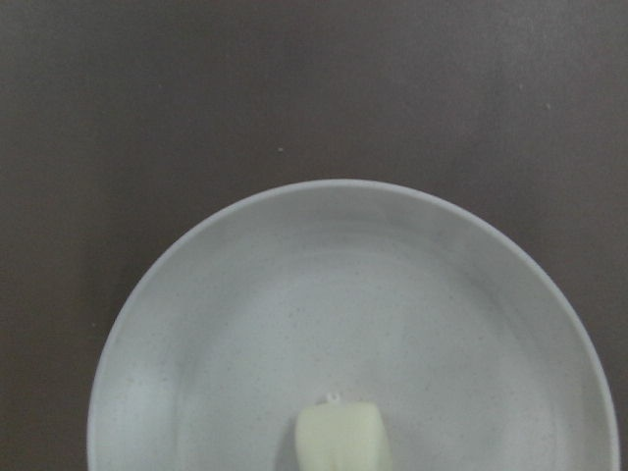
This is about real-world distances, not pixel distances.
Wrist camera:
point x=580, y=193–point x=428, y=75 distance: 83 mm
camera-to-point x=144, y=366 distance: 193 mm
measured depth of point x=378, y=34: 209 mm
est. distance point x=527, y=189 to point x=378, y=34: 97 mm
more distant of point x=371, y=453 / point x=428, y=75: Point x=428, y=75
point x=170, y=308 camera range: 193 mm
